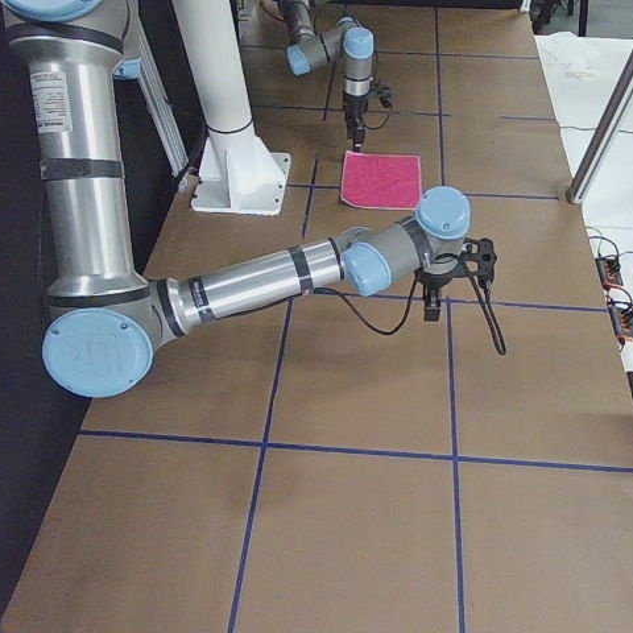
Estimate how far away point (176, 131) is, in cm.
133.8
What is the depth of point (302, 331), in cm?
118.2
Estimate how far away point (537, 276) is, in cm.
128.5
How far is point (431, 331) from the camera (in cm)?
118.4
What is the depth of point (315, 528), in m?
0.928
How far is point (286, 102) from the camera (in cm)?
172.0
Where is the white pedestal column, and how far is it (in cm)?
(211, 45), 108.6 cm
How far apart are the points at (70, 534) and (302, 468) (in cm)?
44.8
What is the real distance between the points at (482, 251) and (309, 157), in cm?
91.7
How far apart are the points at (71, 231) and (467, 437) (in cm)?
81.6
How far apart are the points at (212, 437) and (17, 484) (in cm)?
40.1
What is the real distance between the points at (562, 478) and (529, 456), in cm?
7.2
